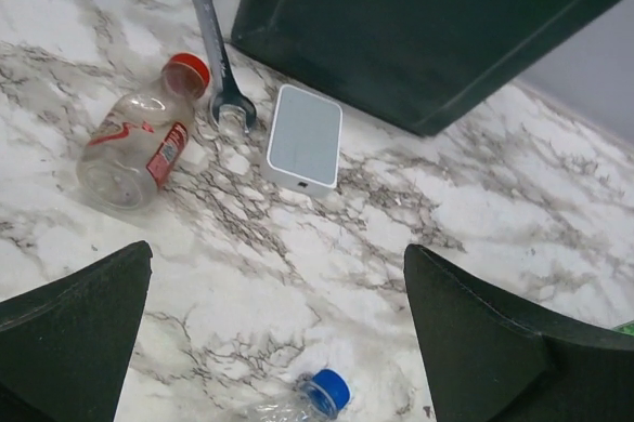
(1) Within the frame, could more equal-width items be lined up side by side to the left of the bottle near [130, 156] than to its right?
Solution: No
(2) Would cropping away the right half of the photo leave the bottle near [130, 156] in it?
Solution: Yes
